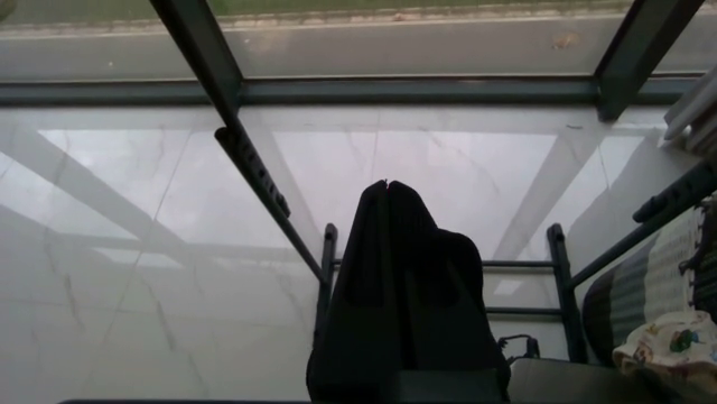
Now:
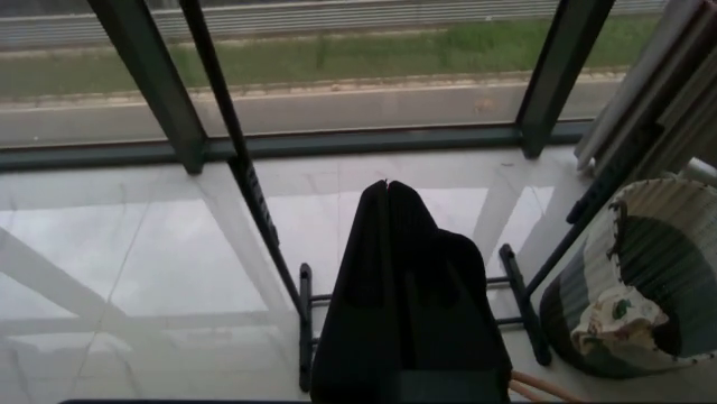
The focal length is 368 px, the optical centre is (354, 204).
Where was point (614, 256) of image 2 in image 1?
[689, 272]
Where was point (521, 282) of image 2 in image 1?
[567, 270]
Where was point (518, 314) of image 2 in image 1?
[556, 306]
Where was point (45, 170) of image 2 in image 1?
[94, 105]
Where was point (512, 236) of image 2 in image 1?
[564, 212]
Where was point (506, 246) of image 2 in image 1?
[557, 226]
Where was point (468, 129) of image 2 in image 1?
[534, 82]
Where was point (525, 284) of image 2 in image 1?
[572, 274]
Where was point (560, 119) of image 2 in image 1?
[655, 73]
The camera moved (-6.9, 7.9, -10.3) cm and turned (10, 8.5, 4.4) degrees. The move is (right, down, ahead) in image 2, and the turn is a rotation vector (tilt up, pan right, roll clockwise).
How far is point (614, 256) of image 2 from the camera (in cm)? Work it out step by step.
Match in image 1: (689, 272)
Lens distortion: small
With the camera's turn undone = (689, 272) rotated by (-10, -8.5, -4.4) degrees = (617, 307)
Shift in y = 307 - 256 = 51 px
Pixels from centre = 307 - 204 = 103 px
Depth = (focal length * move down - pixels from centre * move ahead) / shift = (368 * 7.9 - 103 * (-10.3)) / 51 = (2907.2 - (-1060.9)) / 51 = 3968.1 / 51 = 77.8 cm
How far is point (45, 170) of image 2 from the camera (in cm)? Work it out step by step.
Match in image 1: (94, 105)
Lens distortion: small
With the camera's turn undone = (94, 105) rotated by (-10, -8.5, -4.4) degrees = (6, 187)
Shift in x = 6 - 45 = -39 px
Pixels from centre = 6 - 354 = -348 px
Depth = (focal length * move right - pixels from centre * move ahead) / shift = (368 * (-6.9) - (-348) * (-10.3)) / (-39) = (-2539.2 - 3584.4) / (-39) = -6123.6 / (-39) = 157.0 cm
